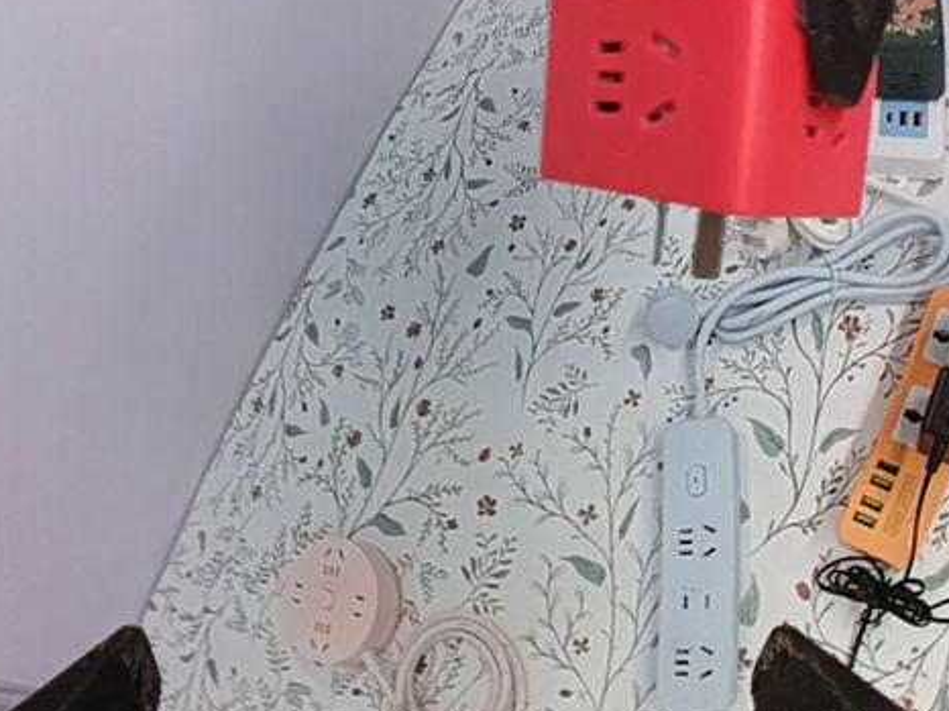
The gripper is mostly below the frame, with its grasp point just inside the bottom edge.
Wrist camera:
sideways move needed to align with the red plug cube? (in centimeters) Tell me briefly. Answer: Maybe 4.3 cm to the right.
On the wrist camera, does the arm need to shift up or down to be pointed dead at the red plug cube? Answer in a sentence. Answer: Head up to aim at the red plug cube.
Question for the scene: gripper goes 4 cm ahead in its facing direction — is the red plug cube still beyond it? Write 1 for yes and 0 for no. Answer: 1
